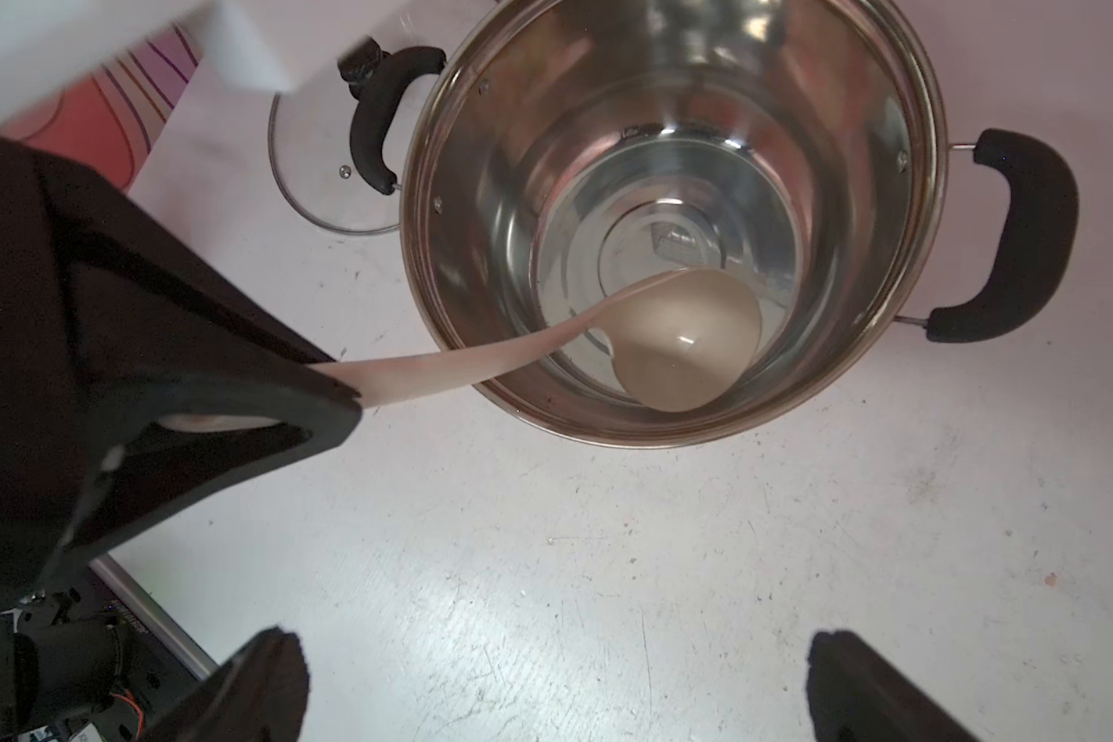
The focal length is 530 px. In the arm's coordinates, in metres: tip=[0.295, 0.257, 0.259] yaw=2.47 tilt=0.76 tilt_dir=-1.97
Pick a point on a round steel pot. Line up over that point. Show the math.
Round steel pot: pixel (687, 107)
Going straight down, the gripper lands at: (666, 559)
Gap right in the picture ~ 0.027 m
Gap up in the picture ~ 0.274 m
Picture right, in the arm's axes = (cos(yaw), sin(yaw)) = (cos(2.47), sin(2.47)) = (-0.783, 0.622)
Picture up, in the arm's axes = (-sin(yaw), cos(yaw)) = (-0.622, -0.783)
Move = gap right * picture right + gap up * picture up = 0.027 * (-0.783, 0.622) + 0.274 * (-0.622, -0.783) = (-0.192, -0.198) m
New position = tip + move = (0.295, 0.257) + (-0.192, -0.198) = (0.103, 0.059) m
Length of the move = sqrt((-0.192)**2 + (-0.198)**2) = 0.276 m
Lined up before the move (within 0.02 m)? 0.276 >= 0.02, so no
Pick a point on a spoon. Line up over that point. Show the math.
Spoon: pixel (682, 326)
Going straight down, the gripper lands at: (666, 559)
Gap right in the picture ~ 0.017 m
Gap up in the picture ~ 0.123 m
Picture right, in the arm's axes = (cos(yaw), sin(yaw)) = (cos(2.47), sin(2.47)) = (-0.783, 0.622)
Picture up, in the arm's axes = (-sin(yaw), cos(yaw)) = (-0.622, -0.783)
Move = gap right * picture right + gap up * picture up = 0.017 * (-0.783, 0.622) + 0.123 * (-0.622, -0.783) = (-0.090, -0.086) m
New position = tip + move = (0.295, 0.257) + (-0.090, -0.086) = (0.205, 0.171) m
Length of the move = sqrt((-0.090)**2 + (-0.086)**2) = 0.124 m
Lined up before the move (within 0.02 m)? 0.124 >= 0.02, so no
